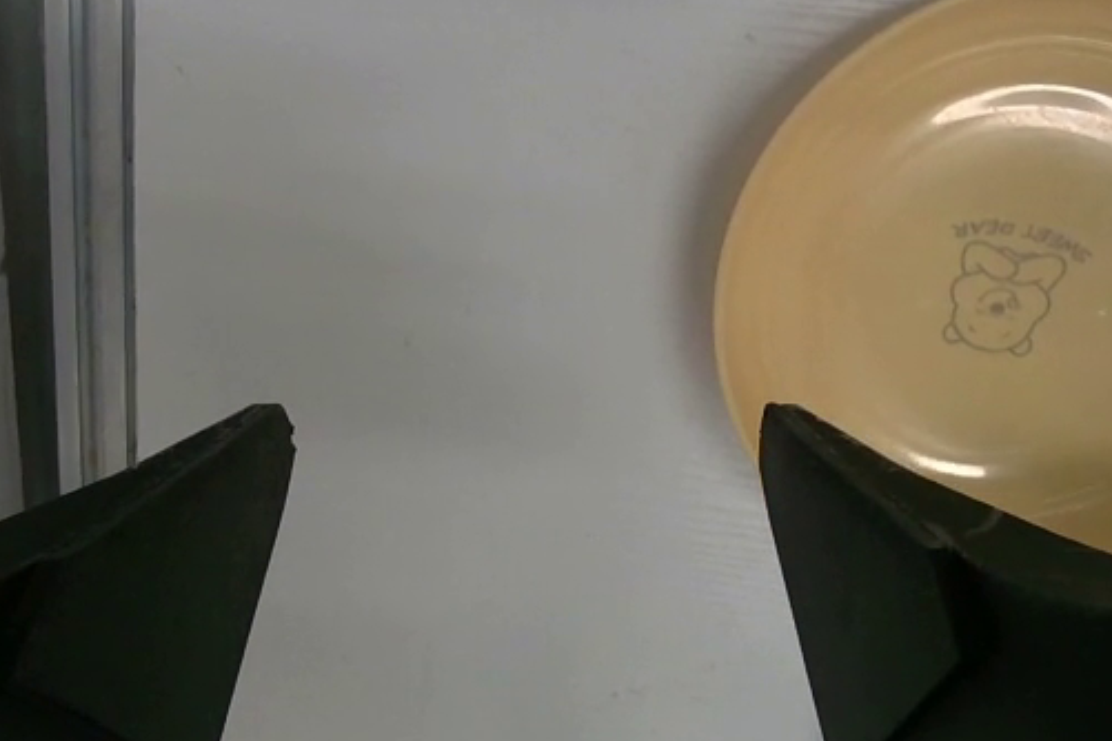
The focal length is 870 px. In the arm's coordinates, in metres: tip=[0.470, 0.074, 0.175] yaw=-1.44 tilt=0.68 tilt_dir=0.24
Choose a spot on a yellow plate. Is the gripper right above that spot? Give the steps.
Yellow plate: pixel (986, 265)
Spot straight below the gripper: (576, 277)
Error right in the picture ≈ 0.134 m
Error up in the picture ≈ 0.006 m
Picture right, in the arm's axes = (cos(yaw), sin(yaw)) = (cos(-1.44), sin(-1.44)) = (0.130, -0.991)
Picture up, in the arm's axes = (-sin(yaw), cos(yaw)) = (0.991, 0.130)
Move = error right × picture right + error up × picture up = 0.134 × (0.130, -0.991) + 0.006 × (0.991, 0.130) = (0.023, -0.132) m
Goal = tip + move = (0.470, 0.074) + (0.023, -0.132) = (0.493, -0.058) m
Length of the move = √(0.023² + (-0.132)²) = 0.134 m
Lined up (within 0.02 m)? 0.134 ≥ 0.02, so no
